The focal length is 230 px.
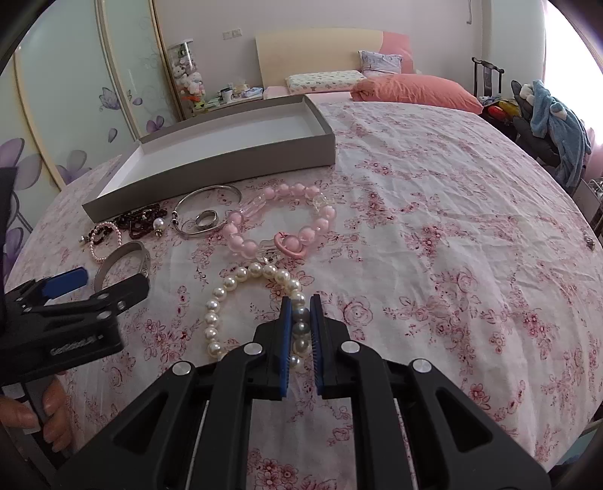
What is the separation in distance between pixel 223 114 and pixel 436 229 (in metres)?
0.370

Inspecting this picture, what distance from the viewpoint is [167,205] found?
0.712 feet

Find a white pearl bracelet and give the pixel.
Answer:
(230,285)

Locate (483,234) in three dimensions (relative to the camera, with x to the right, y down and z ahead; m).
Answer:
(0.150, -0.009, 0.147)

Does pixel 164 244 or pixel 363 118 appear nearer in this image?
pixel 164 244

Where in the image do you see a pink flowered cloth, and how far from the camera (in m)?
(433, 226), 0.158 m

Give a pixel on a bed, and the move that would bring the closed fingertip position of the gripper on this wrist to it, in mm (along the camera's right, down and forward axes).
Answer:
(407, 92), offset (532, -797, 764)

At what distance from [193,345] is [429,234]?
17.6 cm

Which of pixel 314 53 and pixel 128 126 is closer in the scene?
pixel 128 126

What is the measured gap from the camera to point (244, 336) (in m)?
0.121

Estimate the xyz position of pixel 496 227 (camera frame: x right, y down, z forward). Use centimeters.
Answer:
(17.2, -1.6, 15.1)

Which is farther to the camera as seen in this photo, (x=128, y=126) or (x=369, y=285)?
(x=128, y=126)

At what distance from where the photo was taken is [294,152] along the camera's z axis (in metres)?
0.208

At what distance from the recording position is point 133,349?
0.381 feet

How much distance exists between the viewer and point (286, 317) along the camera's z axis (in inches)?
3.85

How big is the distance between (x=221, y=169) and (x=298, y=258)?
0.416 feet

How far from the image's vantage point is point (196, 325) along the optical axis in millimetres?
128

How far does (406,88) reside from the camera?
0.894 metres

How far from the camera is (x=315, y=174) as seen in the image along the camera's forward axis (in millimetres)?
218

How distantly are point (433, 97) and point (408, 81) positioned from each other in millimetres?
155
